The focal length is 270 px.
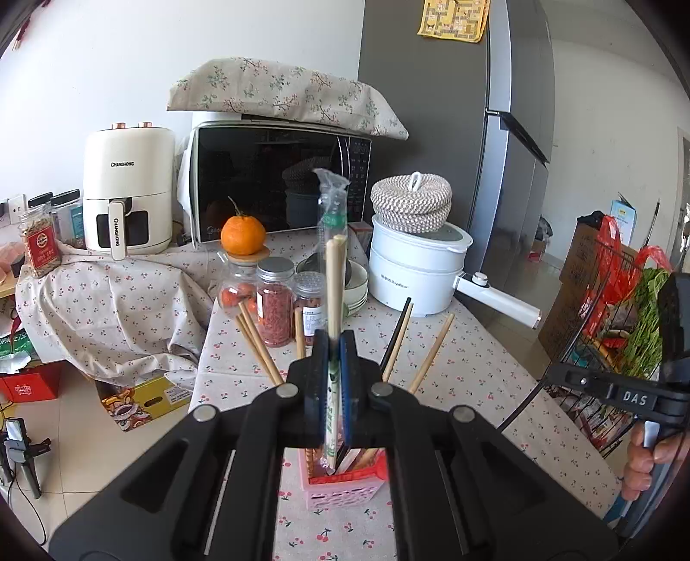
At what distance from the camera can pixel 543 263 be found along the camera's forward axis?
2.070 metres

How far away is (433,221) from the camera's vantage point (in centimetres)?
47.6

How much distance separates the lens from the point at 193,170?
1.423ft

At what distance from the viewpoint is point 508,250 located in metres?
0.794

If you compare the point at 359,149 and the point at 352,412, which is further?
the point at 359,149

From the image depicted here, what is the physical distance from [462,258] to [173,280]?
61.1cm

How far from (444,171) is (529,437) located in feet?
2.234

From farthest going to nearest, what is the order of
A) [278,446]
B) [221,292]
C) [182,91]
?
[221,292], [182,91], [278,446]

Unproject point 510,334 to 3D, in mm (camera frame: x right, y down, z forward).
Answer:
(832, 297, 1019)

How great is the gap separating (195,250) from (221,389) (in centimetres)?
34.4

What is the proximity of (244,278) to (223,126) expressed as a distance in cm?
29.9

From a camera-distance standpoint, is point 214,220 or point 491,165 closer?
point 214,220

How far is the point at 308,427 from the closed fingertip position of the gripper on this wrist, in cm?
6.3

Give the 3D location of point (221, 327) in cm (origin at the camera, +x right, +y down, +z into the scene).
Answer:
(-20.9, 10.5, 46.0)

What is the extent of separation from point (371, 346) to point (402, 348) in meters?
0.060

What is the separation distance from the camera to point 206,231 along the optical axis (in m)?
0.501

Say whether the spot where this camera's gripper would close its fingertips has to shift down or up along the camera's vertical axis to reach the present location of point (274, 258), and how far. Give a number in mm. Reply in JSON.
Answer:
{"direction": "up", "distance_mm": 55}

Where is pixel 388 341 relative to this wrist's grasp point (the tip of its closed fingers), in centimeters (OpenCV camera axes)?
(10.4, 9.8, 35.2)

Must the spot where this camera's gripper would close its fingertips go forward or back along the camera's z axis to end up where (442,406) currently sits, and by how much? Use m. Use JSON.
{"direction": "forward", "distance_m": 0.214}

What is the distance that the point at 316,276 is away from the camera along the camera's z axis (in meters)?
0.438

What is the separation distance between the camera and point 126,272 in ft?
1.421

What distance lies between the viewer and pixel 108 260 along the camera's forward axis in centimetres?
41.6

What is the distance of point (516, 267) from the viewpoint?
994 millimetres

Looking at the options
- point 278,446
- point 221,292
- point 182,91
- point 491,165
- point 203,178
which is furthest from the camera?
point 491,165

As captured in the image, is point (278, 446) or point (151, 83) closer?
point (278, 446)

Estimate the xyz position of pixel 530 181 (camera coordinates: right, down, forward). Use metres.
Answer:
(0.727, -0.330, 0.741)

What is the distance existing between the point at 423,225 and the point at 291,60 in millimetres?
760
